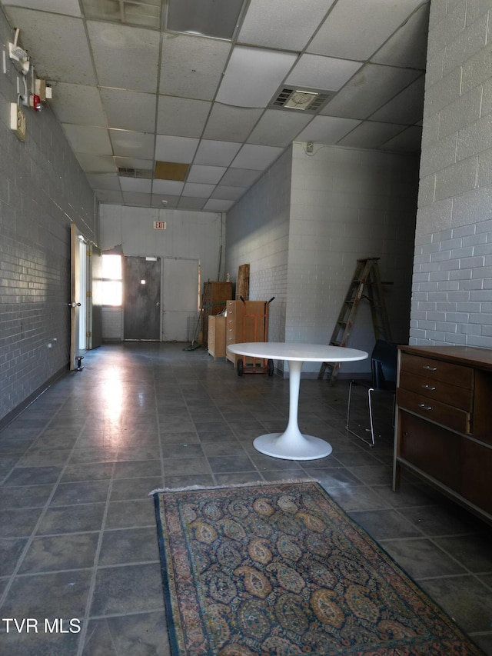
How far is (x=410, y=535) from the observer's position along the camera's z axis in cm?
197

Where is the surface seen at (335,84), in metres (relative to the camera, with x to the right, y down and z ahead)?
(0.95, -2.57, 4.32)

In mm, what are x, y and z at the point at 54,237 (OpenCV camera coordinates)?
(-2409, -1139, 5125)

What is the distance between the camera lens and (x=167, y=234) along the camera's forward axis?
10.4m

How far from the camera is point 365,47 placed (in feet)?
12.1

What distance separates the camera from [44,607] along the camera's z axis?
1448 mm

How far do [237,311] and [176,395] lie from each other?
2.29m

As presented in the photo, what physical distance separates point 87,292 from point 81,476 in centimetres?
600

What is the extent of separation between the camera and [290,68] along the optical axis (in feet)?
13.2

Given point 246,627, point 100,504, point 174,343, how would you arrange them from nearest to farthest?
point 246,627
point 100,504
point 174,343

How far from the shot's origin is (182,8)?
3.20m

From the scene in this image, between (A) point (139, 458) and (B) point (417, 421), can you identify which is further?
(A) point (139, 458)

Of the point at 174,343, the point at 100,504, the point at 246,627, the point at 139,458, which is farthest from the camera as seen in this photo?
the point at 174,343

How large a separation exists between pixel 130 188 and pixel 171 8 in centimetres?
557

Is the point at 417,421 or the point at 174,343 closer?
the point at 417,421

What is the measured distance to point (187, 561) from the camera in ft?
5.62

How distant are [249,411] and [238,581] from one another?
2579 millimetres

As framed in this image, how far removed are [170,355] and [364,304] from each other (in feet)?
13.0

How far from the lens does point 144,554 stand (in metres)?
1.77

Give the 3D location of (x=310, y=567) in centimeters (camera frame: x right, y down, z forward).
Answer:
(27, 100, 170)

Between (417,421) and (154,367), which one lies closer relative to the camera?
(417,421)

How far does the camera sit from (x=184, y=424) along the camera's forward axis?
12.1 ft

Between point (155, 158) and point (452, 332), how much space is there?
5653 millimetres
